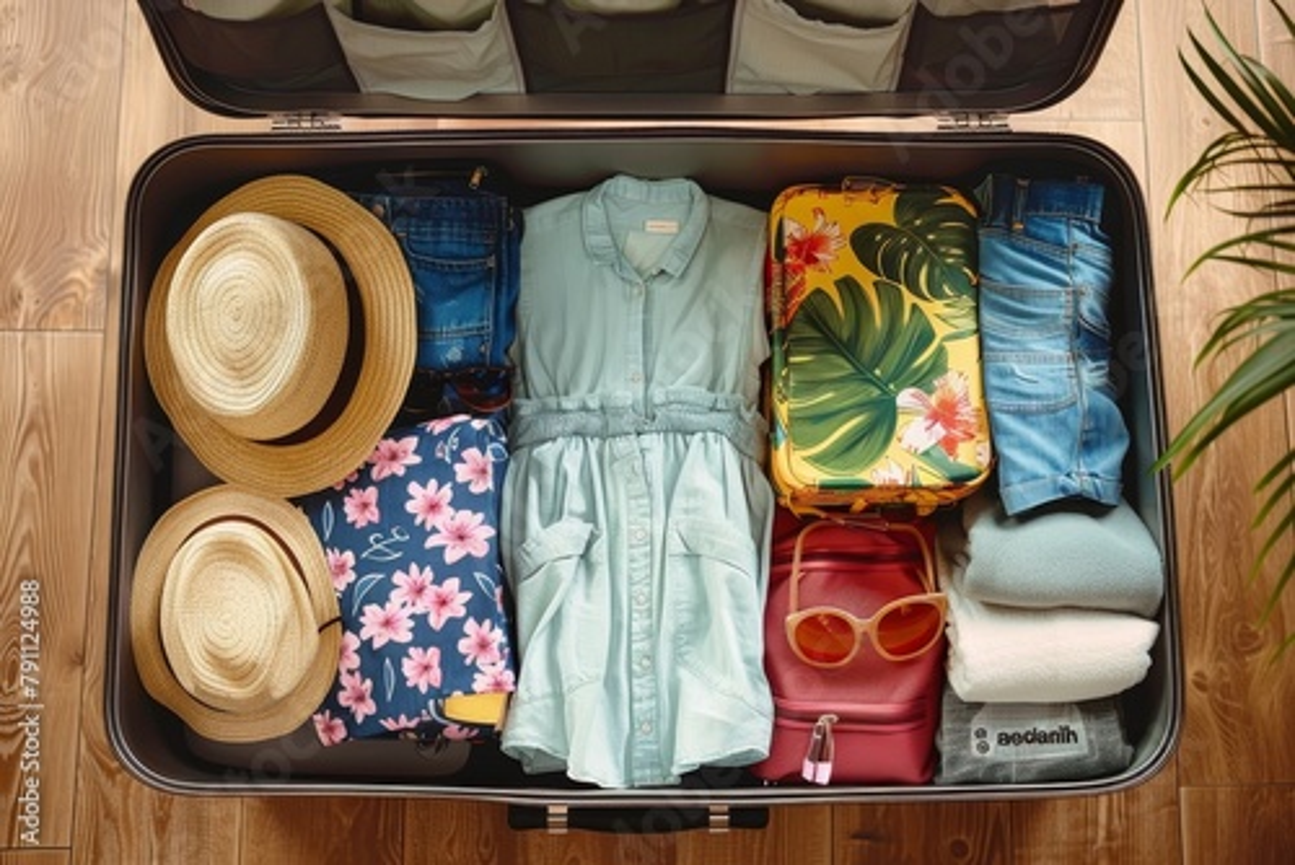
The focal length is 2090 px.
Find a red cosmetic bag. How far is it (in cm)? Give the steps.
Position in the image: (853, 651)
Endpoints: (853, 519), (853, 783)
Span in pixels = 783 − 519 = 264 px
True span ≈ 23.1 cm
Distance = focal length × true span / span in pixels = 2090 × 23.1 / 264 = 182.9 cm
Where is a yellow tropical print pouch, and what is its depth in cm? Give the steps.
Position in the image: (874, 348)
Endpoints: (868, 179), (879, 506)
Span in pixels = √((879 − 868)² + (506 − 179)²) = 327 px
True span ≈ 28.5 cm
Distance = focal length × true span / span in pixels = 2090 × 28.5 / 327 = 182.2 cm
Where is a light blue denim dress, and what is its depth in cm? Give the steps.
Position in the image: (638, 488)
Endpoints: (638, 783), (643, 182)
Span in pixels = √((643 − 638)² + (783 − 182)²) = 601 px
True span ≈ 53.0 cm
Distance = focal length × true span / span in pixels = 2090 × 53.0 / 601 = 184.3 cm
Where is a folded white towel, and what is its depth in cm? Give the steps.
Position in the image: (1039, 648)
Endpoints: (949, 638), (1148, 661)
Span in pixels = √((1148 − 949)² + (661 − 638)²) = 200 px
True span ≈ 17.2 cm
Distance = focal length × true span / span in pixels = 2090 × 17.2 / 200 = 179.7 cm
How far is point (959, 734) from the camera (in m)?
1.815
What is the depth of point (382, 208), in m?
1.856
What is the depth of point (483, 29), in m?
1.734
